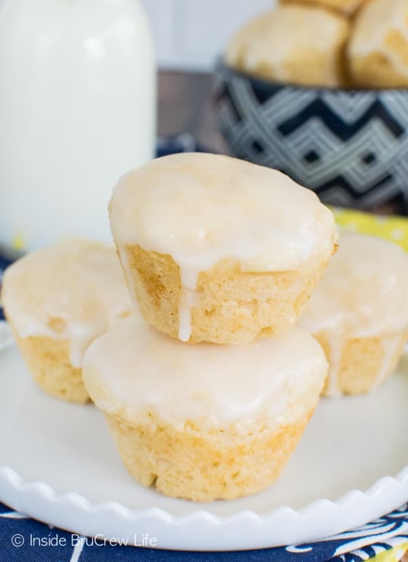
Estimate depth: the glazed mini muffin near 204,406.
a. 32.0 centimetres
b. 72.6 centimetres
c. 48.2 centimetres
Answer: a
